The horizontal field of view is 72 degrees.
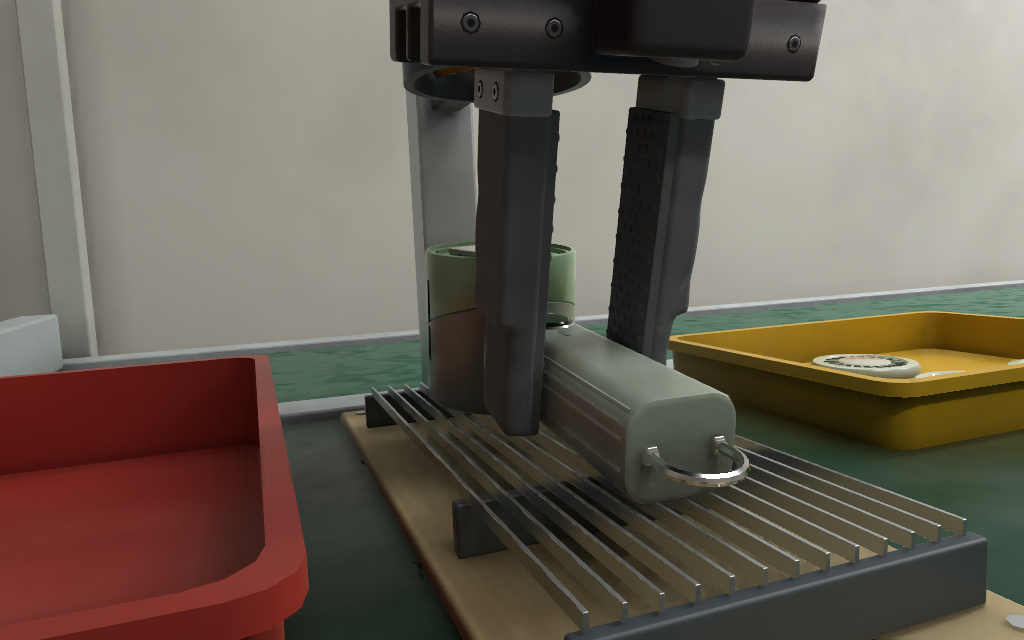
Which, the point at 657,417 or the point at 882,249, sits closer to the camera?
the point at 657,417

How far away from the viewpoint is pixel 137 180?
71.3cm

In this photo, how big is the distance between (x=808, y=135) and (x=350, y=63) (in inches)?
25.47

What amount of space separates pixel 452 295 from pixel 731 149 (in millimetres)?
798

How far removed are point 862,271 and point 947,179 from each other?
0.221 meters

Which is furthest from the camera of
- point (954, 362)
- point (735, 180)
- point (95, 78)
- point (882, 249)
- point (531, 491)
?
point (882, 249)

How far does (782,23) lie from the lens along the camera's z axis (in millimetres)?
187

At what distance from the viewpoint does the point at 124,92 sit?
27.65 inches

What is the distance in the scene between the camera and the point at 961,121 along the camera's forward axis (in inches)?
43.62

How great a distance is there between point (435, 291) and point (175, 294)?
56.2cm

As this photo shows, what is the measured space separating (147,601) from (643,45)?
13.8 cm

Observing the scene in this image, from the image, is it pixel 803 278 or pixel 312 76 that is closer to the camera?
pixel 312 76

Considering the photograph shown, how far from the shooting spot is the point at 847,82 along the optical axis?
1.022 metres

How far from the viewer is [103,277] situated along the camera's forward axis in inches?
27.94

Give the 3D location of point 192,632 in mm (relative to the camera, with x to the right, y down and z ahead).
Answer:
(-44, 43, 95)

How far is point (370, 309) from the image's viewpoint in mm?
807

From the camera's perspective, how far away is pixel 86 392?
312 mm

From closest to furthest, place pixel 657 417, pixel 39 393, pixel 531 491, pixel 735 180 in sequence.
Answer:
1. pixel 657 417
2. pixel 531 491
3. pixel 39 393
4. pixel 735 180

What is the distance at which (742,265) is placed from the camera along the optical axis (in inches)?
38.73

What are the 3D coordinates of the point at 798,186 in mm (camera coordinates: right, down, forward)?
(412, -192, 1006)

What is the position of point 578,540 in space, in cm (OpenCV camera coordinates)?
(1.6, 5.2, 16.4)

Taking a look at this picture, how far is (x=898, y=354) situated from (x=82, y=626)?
0.529 m
